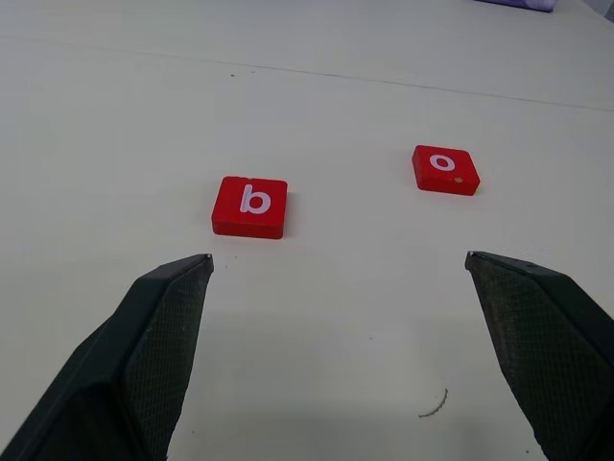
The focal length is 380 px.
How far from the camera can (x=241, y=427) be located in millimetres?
108

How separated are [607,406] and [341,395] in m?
0.08

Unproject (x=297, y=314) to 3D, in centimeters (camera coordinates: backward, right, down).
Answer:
(-14.3, -0.2, 3.2)

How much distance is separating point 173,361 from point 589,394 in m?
0.07

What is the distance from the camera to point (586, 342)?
62 millimetres

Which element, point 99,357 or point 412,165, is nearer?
point 99,357

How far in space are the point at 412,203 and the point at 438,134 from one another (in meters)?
0.08

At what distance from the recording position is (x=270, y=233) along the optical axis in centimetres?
16.9

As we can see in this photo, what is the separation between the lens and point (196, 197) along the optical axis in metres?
0.18

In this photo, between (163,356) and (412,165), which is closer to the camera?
(163,356)

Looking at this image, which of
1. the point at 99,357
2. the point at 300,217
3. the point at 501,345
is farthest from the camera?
the point at 300,217

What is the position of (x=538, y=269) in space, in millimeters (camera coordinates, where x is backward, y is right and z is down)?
(-81, 51, 8)

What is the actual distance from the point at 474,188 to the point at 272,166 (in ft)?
0.36

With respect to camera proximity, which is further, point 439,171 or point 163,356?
point 439,171

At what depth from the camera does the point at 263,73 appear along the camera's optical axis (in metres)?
0.28

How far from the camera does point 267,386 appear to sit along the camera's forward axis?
0.12 m

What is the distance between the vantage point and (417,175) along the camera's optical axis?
21.2cm

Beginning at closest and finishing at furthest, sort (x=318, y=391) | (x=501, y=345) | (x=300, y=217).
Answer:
1. (x=501, y=345)
2. (x=318, y=391)
3. (x=300, y=217)

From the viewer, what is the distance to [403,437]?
4.71 inches

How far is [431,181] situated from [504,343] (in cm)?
13.1

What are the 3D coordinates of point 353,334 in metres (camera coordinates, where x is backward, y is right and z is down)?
(-0.141, 0.019, 0.039)

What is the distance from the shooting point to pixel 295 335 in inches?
5.36
